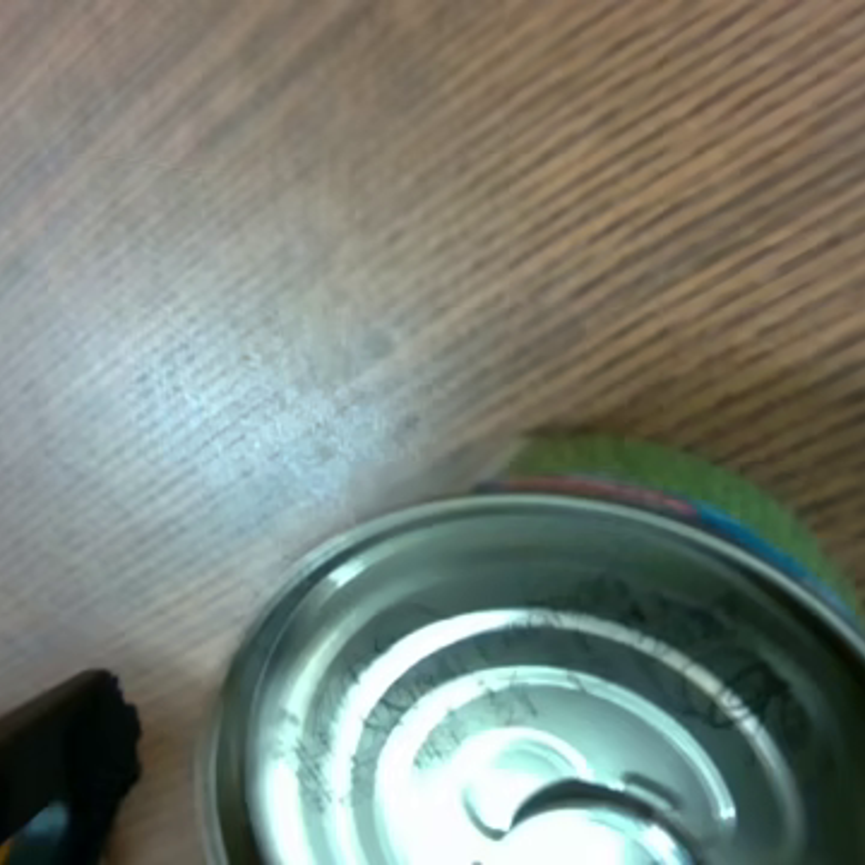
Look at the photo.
- lateral move to align with the can (millimeters): right by 6
